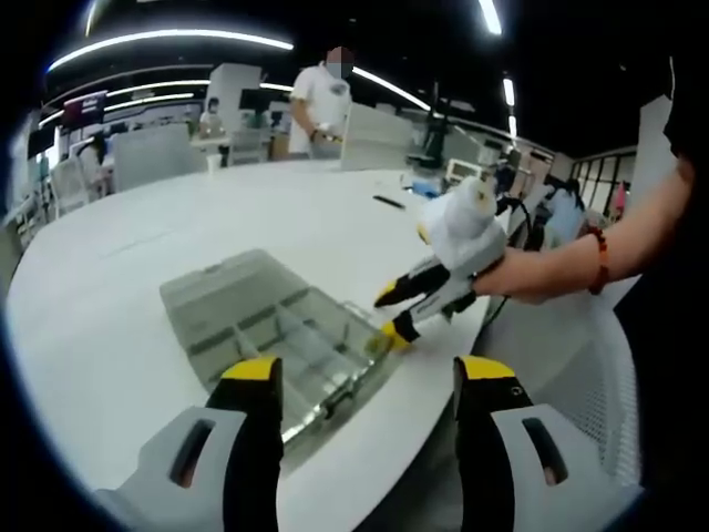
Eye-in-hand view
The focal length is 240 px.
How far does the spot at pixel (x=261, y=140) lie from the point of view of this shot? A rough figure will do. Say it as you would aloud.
one hundred four inches
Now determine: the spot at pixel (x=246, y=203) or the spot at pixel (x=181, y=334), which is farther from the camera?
the spot at pixel (x=246, y=203)
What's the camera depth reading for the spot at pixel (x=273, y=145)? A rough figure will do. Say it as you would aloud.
one hundred forty-six inches
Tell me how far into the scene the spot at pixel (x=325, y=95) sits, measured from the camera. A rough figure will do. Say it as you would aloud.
fifty inches
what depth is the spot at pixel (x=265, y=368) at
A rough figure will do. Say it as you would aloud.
four inches
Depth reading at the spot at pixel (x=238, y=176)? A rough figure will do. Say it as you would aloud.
thirty-two inches
